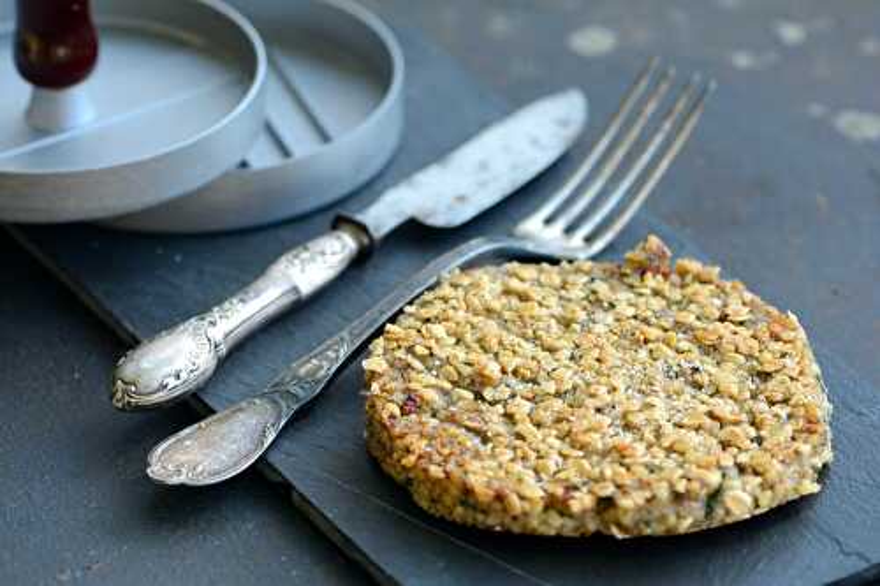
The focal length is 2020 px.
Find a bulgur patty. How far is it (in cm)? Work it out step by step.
Position in the image: (597, 398)
Edge pixels: (368, 391), (829, 405)
Size in pixels = √((829 − 368)² + (405 − 391)²) = 461 px
True size ≈ 10.8 cm
Depth = focal length × true size ÷ size in pixels = 2020 × 10.8 ÷ 461 = 47.3 cm
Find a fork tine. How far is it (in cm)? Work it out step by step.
Position in the image: (653, 173)
Edge pixels: (592, 256), (715, 83)
Size in pixels = √((715 − 592)² + (256 − 83)²) = 212 px
True size ≈ 5.8 cm
Depth = focal length × true size ÷ size in pixels = 2020 × 5.8 ÷ 212 = 55.3 cm
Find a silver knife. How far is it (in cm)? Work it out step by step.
Position in the image: (354, 238)
Edge pixels: (111, 393), (583, 104)
Size in pixels = √((583 − 111)² + (393 − 104)²) = 553 px
True size ≈ 15.0 cm
Depth = focal length × true size ÷ size in pixels = 2020 × 15.0 ÷ 553 = 54.8 cm
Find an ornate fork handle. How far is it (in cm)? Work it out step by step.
Position in the image: (296, 386)
Edge pixels: (159, 481), (511, 238)
Size in pixels = √((511 − 159)² + (481 − 238)²) = 428 px
True size ≈ 10.2 cm
Depth = focal length × true size ÷ size in pixels = 2020 × 10.2 ÷ 428 = 48.1 cm
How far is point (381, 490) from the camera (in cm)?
47.5
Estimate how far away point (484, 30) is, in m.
0.698
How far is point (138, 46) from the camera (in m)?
0.596
